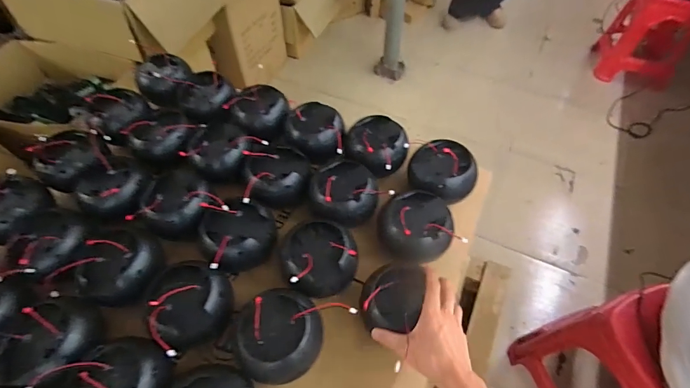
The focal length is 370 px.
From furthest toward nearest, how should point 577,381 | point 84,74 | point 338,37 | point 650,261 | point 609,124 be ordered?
1. point 338,37
2. point 609,124
3. point 84,74
4. point 650,261
5. point 577,381

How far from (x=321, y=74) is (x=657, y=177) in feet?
5.404

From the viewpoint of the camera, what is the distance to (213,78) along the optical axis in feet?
2.819

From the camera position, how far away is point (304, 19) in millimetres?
1884

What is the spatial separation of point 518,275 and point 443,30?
5.144 ft

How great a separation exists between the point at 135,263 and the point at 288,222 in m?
0.265

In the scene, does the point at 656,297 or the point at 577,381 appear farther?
the point at 577,381

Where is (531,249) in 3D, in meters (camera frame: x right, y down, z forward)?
(0.726, 0.214, 1.449)

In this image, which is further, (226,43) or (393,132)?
(226,43)

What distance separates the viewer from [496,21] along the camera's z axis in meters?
2.181

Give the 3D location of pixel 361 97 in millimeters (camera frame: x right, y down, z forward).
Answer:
(85, -483, 1868)

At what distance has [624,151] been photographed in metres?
1.735

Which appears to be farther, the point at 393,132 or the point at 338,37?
the point at 338,37

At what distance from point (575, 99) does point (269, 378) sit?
1.962m

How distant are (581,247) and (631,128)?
74.3cm

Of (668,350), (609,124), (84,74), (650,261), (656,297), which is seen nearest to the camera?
(668,350)

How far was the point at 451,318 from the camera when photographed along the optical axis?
503mm

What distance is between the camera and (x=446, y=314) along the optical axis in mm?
503

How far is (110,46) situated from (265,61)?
0.657 m

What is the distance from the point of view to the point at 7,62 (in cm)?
132.0

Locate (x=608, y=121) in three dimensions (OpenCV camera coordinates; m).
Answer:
(1.251, -0.343, 1.767)

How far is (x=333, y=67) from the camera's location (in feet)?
6.506

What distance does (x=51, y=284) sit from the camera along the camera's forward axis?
1.924 feet
